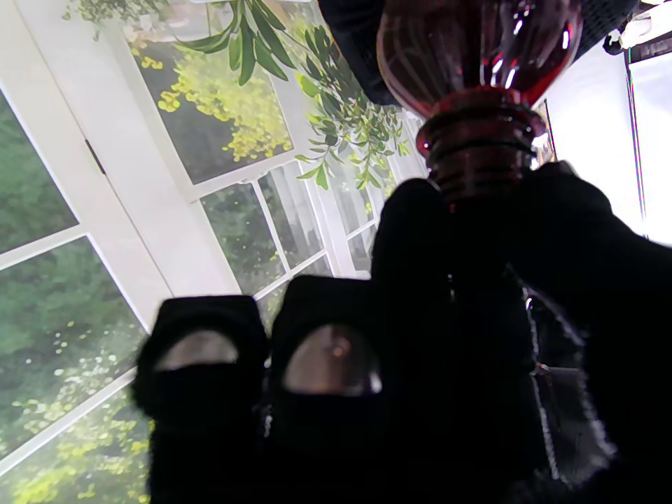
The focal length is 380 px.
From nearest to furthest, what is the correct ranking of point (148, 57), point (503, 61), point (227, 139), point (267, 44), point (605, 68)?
point (503, 61), point (148, 57), point (227, 139), point (267, 44), point (605, 68)

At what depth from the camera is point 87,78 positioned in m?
0.433

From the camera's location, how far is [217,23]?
53.7 cm

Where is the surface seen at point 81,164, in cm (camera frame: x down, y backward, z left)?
(-9.4, -43.3, 27.0)

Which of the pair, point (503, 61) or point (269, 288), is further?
point (269, 288)

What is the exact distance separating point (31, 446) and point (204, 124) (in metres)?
0.405

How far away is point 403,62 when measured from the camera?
0.106 metres

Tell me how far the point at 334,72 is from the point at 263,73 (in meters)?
0.199

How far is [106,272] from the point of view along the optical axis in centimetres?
45.2

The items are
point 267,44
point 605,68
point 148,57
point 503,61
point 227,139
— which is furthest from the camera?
point 605,68

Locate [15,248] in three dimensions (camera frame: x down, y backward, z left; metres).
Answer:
(-0.003, -0.397, 0.308)

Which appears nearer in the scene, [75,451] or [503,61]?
[503,61]

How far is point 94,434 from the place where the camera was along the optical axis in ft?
1.486

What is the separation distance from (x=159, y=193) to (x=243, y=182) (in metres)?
0.121

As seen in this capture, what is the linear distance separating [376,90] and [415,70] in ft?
0.101

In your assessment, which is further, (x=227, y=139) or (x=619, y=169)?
(x=619, y=169)

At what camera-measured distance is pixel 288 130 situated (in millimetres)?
633

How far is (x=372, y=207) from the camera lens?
0.812 m

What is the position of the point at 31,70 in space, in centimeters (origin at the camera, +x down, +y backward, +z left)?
(-17.9, -40.0, 29.8)

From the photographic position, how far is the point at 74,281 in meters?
0.431

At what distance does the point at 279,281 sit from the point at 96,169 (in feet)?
0.947

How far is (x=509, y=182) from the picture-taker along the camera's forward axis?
0.296ft

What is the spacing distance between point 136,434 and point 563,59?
1.843ft
